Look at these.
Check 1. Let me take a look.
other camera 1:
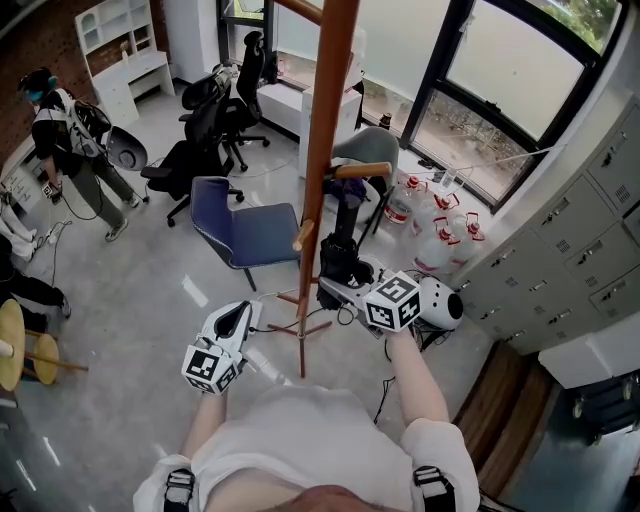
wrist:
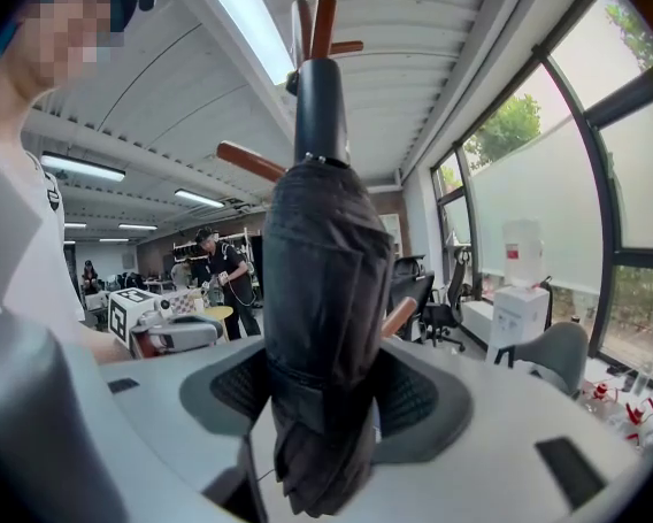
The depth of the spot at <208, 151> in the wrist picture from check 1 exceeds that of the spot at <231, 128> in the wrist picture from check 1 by 0.34 meters.
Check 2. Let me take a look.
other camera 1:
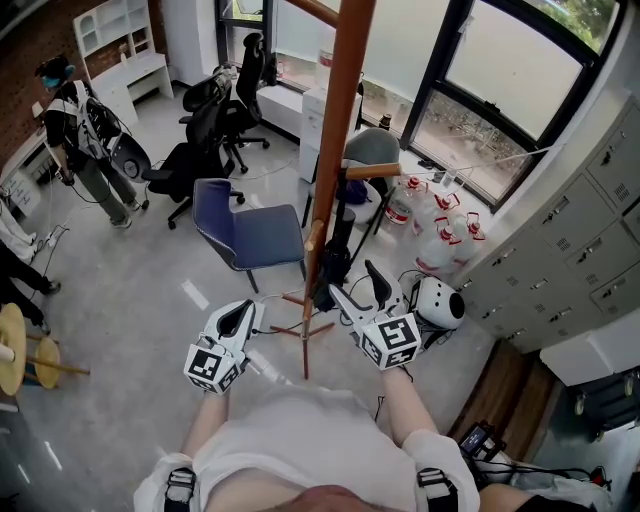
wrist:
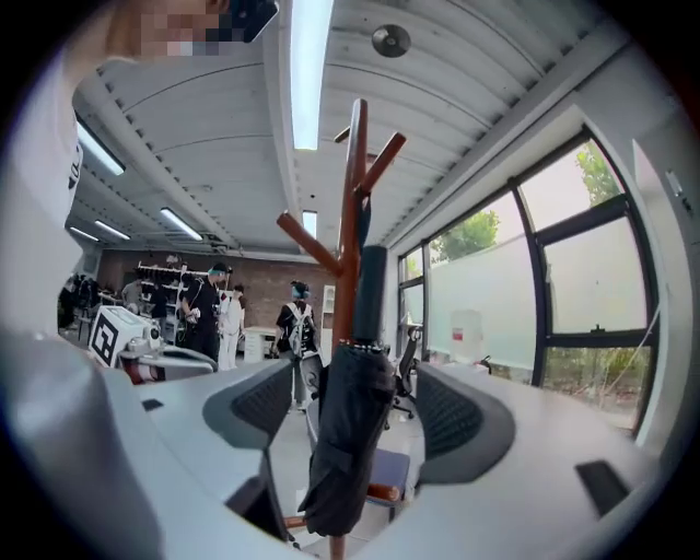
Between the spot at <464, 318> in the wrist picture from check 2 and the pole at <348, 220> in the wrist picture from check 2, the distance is 1.36 meters.
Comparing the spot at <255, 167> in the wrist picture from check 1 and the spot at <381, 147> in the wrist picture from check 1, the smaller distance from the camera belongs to the spot at <255, 167> in the wrist picture from check 1.
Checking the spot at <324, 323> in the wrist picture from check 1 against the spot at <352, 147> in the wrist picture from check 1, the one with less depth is the spot at <324, 323> in the wrist picture from check 1.
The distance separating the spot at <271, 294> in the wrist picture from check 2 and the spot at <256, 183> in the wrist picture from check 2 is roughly 2.89 meters.
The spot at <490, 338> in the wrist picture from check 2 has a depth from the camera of 1.41 meters.
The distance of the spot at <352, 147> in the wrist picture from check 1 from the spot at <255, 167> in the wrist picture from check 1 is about 3.06 meters.
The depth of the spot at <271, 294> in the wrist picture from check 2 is 4.13 meters.
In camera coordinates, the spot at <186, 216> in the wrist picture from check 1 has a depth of 4.12 meters.
